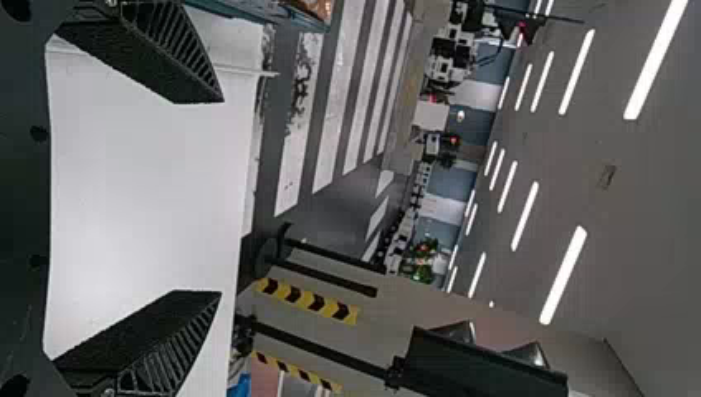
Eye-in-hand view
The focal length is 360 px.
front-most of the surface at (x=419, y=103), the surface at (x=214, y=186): The surface at (x=214, y=186)
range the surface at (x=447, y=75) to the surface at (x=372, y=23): 5.37 m
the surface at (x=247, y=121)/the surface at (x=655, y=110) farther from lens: The surface at (x=655, y=110)
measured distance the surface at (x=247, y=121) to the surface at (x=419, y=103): 8.13 m
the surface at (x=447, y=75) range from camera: 8.59 m
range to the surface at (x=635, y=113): 3.34 m
